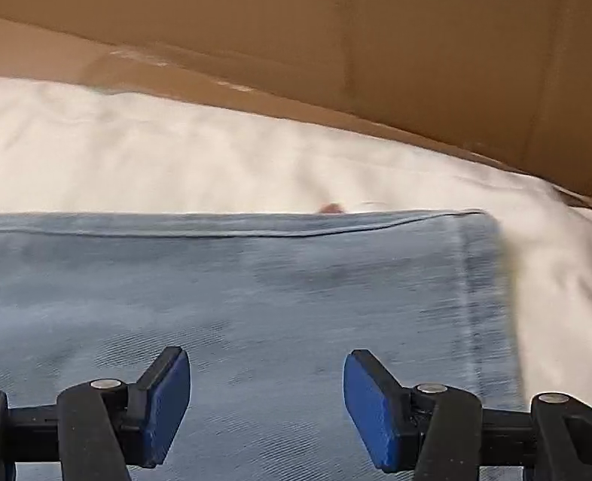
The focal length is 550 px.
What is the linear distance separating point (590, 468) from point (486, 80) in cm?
26.7

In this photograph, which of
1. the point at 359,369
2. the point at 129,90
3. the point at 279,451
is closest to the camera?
the point at 359,369

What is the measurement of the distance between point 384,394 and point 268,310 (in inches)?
5.79

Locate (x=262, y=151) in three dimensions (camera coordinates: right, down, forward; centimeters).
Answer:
(-1.8, -4.9, 31.0)

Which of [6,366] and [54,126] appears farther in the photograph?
[54,126]

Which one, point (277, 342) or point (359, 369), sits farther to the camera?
point (277, 342)

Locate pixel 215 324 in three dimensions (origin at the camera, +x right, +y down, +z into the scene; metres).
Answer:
(-0.035, 0.036, 0.239)

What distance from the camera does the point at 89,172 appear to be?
0.301m

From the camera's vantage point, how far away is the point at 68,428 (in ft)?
0.252

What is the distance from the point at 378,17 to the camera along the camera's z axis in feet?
0.969

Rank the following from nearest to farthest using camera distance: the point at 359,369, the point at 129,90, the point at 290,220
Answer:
the point at 359,369
the point at 290,220
the point at 129,90

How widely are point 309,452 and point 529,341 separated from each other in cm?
10.8

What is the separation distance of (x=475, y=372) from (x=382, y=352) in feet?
0.131

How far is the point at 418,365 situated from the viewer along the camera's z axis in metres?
0.226

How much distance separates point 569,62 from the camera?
0.259 meters

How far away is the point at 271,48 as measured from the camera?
0.345 metres

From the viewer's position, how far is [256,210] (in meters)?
0.284

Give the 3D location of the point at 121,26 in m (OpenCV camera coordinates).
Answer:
(-0.131, -0.161, 0.390)

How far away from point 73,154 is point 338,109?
0.166 m

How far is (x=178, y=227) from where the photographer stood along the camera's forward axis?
0.269 metres

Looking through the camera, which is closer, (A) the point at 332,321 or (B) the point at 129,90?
(A) the point at 332,321

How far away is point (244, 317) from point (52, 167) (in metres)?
0.152

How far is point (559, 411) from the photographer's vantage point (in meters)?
0.085
